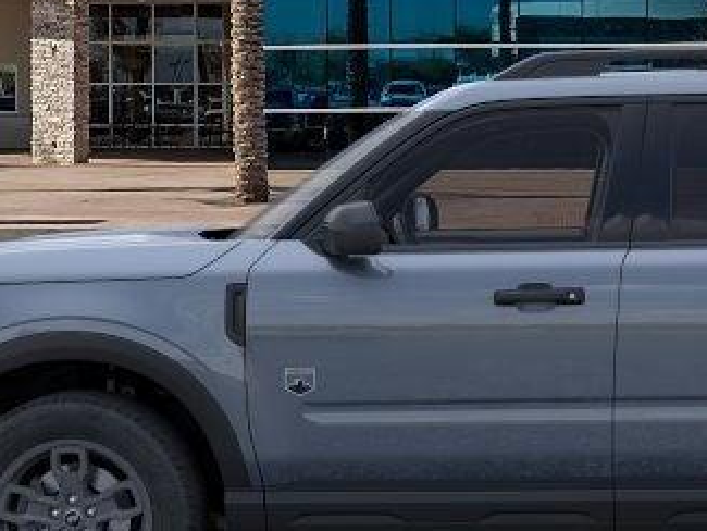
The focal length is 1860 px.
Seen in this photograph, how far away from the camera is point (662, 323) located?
5.57 metres

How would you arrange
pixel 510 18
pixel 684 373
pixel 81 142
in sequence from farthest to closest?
pixel 81 142, pixel 510 18, pixel 684 373

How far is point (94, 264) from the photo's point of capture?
5901mm

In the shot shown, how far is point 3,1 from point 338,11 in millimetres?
22179

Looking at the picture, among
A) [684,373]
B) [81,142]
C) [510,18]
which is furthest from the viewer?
[81,142]

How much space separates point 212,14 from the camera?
5350cm

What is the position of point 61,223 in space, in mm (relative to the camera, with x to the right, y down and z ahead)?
(-3768, -563, 24693)

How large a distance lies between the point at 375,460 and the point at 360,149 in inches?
40.2

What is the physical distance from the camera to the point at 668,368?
559 centimetres

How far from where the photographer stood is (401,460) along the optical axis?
224 inches

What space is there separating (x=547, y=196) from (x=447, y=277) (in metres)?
0.46

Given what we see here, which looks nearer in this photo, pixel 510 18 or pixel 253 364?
pixel 253 364

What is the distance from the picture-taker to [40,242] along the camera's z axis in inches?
245

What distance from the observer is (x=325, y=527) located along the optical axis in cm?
576

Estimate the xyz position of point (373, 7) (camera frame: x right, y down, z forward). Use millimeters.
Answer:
(401, -5393, 38814)

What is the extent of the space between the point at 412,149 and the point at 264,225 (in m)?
0.54

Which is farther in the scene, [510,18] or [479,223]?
[510,18]

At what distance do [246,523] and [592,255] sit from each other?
1.34m

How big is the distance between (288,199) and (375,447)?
916 mm

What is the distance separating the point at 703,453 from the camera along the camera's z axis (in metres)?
5.60

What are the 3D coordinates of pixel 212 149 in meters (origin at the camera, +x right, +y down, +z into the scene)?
(-4.02, -3.34, 53.68)

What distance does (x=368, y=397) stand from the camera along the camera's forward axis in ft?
18.6

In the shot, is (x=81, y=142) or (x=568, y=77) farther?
(x=81, y=142)
